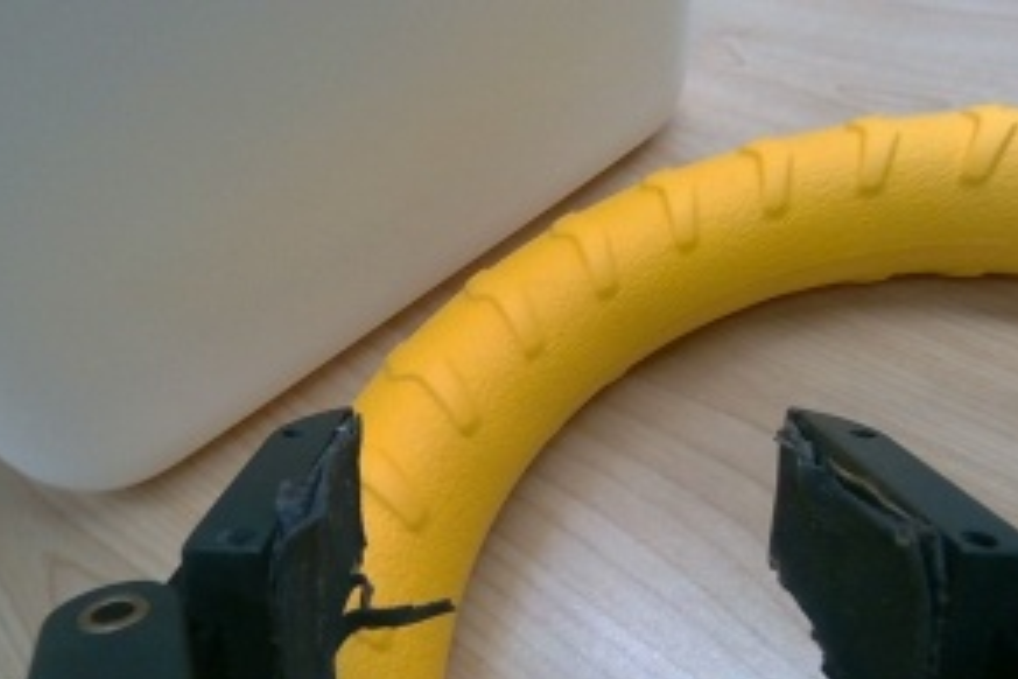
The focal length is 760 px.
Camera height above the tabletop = 0.16 m
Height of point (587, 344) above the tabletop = 0.03 m
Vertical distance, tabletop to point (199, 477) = 0.00 m
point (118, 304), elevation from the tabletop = 0.06 m
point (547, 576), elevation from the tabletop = 0.00 m
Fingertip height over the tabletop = 0.06 m
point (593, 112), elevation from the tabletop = 0.03 m
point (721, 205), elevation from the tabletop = 0.04 m
